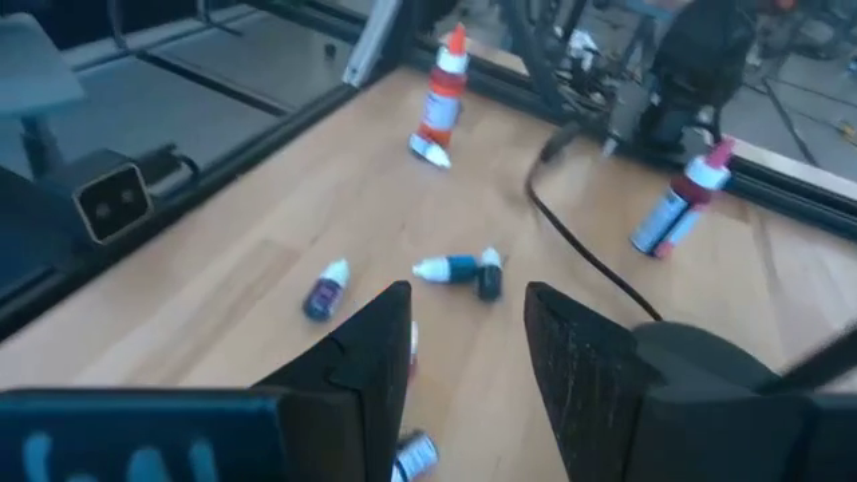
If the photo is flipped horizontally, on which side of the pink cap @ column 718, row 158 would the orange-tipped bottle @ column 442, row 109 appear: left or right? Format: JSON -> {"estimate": "right"}
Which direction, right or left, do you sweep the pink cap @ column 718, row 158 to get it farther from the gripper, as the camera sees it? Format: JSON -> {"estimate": "right"}
